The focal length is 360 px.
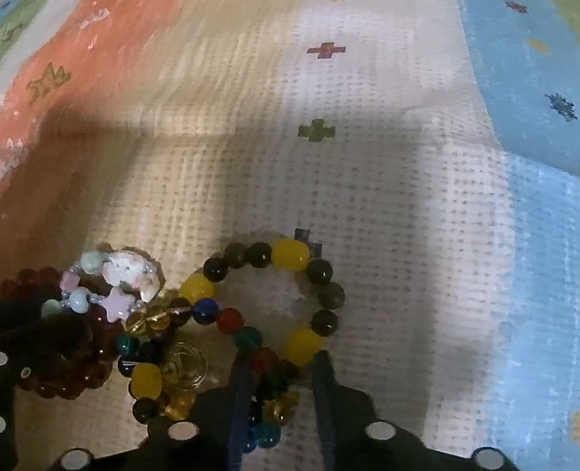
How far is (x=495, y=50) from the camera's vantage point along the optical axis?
0.568ft

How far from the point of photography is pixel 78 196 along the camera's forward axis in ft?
0.508

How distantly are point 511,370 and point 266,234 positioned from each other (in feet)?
0.358

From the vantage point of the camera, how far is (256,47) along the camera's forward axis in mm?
180

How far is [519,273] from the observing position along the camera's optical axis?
0.121 m

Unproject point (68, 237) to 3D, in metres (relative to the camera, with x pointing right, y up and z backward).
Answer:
(-0.105, 0.002, -0.147)

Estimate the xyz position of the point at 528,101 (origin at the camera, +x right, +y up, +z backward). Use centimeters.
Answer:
(13.1, 7.9, -15.6)

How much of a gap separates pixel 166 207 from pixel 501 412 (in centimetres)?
16.0

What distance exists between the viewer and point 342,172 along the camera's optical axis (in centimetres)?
14.4

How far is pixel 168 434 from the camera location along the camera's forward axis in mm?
71

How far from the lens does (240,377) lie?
3.79 inches

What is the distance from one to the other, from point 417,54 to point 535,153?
8.2 centimetres

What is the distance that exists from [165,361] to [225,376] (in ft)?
0.079

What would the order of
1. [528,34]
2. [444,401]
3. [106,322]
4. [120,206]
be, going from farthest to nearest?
[528,34] → [120,206] → [106,322] → [444,401]

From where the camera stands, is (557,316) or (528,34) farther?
(528,34)

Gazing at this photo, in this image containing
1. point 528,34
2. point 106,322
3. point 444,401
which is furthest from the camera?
point 528,34

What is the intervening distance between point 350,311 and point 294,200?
0.160 feet

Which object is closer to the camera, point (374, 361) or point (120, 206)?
point (374, 361)

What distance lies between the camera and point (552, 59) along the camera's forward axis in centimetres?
17.2

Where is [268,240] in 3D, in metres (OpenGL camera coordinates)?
(-0.008, -0.002, -0.137)

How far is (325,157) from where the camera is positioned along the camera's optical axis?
0.147 metres

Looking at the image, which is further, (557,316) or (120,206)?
(120,206)

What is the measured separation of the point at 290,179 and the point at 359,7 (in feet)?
0.450
